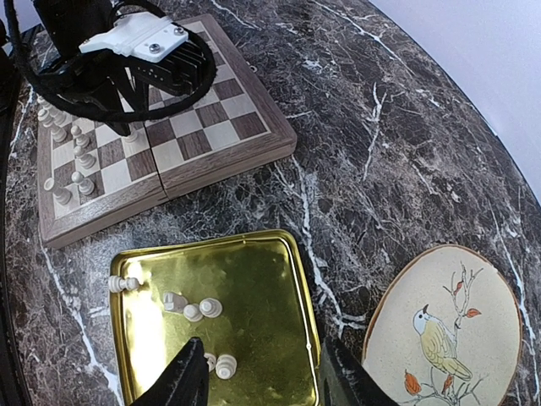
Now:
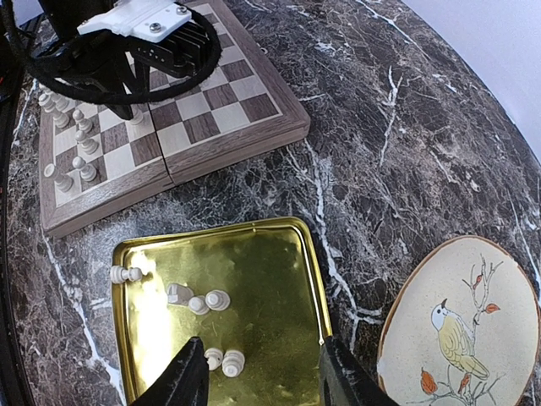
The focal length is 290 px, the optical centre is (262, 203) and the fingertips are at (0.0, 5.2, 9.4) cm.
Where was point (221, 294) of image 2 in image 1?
[214, 302]
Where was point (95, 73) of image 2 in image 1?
[94, 91]
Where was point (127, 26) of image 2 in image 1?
[127, 47]
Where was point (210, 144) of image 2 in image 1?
[203, 160]
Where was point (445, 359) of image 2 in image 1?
[427, 362]
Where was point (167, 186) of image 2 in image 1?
[162, 200]
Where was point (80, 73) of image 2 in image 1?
[81, 91]
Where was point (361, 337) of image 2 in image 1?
[346, 342]
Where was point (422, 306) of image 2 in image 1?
[404, 312]
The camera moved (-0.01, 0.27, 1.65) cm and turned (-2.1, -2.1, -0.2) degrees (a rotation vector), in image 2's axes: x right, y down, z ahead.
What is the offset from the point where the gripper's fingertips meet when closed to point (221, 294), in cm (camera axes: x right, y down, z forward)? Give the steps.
In image 1: (214, 302)
Lens distortion: small
Corrected for the turn = (214, 302) rotated by (2.1, 2.1, 0.2) degrees = (225, 290)
Parallax in x = 225 − 221 = 4 px, too small to triangulate
Depth by eye ≈ 20.2 cm
Right of the camera ≈ -3.0 cm
Down from the camera ≈ 6.6 cm
Offset = (right, down, depth) − fingertips = (-3.0, 6.6, 20.2) − (0.0, 5.2, 9.4) = (-3.0, 1.4, 10.8) cm
Between the fingers? no
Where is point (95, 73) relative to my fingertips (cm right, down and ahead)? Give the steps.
In image 1: (94, 91)
Lens distortion: too large to triangulate
Depth by eye ≈ 17.0 cm
Right of the camera ≈ -12.0 cm
Down from the camera ≈ -9.4 cm
Offset = (right, down, depth) − fingertips = (-12.0, -9.4, 17.0) − (0.0, 5.2, 9.4) = (-12.0, -14.6, 7.6) cm
Between the fingers? no
